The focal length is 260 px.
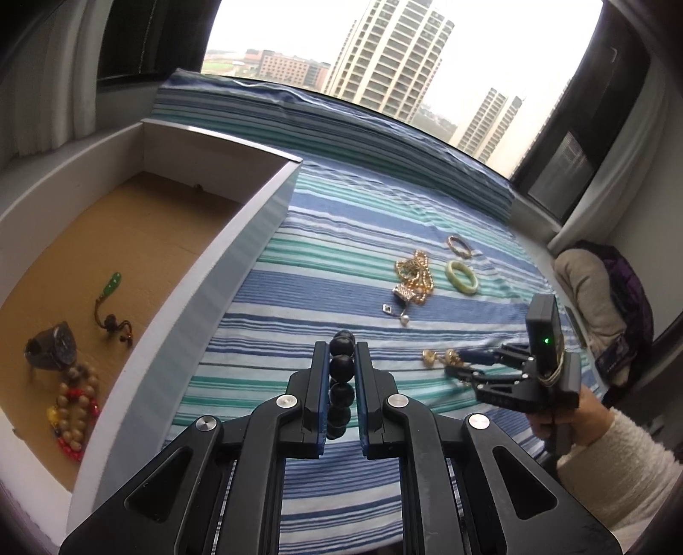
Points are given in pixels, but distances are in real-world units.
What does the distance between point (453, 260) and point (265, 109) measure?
545mm

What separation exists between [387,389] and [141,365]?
0.428 feet

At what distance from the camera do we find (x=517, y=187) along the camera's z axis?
2.938ft

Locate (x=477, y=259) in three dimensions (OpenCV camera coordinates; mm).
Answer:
(317, -52, 541)

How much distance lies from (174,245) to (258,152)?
0.547 feet

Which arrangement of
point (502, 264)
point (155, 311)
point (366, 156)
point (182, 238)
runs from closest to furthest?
point (155, 311) → point (182, 238) → point (502, 264) → point (366, 156)

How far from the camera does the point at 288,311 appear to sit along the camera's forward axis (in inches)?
11.43

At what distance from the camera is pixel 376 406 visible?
2.99 inches

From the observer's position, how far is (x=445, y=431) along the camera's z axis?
66 mm

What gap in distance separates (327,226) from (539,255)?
0.897 m

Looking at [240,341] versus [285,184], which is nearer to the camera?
[240,341]

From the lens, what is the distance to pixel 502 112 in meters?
0.700

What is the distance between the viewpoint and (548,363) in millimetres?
190

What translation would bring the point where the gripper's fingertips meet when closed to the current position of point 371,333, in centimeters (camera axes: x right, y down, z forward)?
(3.9, 2.7, 18.0)

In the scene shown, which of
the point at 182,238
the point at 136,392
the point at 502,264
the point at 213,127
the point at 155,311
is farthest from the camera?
the point at 502,264

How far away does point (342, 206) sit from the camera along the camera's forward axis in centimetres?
47.7

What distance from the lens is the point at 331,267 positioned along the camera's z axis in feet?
1.184

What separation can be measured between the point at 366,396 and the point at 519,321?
52.5cm

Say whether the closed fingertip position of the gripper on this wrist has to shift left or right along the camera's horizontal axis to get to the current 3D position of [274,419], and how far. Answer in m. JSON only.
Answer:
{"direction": "left", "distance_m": 0.019}

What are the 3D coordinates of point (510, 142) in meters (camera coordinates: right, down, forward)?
(0.702, -0.571, 0.792)

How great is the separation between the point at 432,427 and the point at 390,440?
0.041 feet

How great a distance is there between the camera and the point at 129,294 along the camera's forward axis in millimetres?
218

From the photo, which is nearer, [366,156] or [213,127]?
[213,127]

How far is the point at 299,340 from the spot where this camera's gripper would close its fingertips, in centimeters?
15.0

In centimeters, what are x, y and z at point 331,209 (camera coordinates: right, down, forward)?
(-1.4, -12.9, 45.5)

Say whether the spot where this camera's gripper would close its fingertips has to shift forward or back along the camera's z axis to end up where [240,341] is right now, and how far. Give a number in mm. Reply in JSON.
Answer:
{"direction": "forward", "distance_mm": 115}

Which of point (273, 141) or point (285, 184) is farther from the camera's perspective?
point (273, 141)
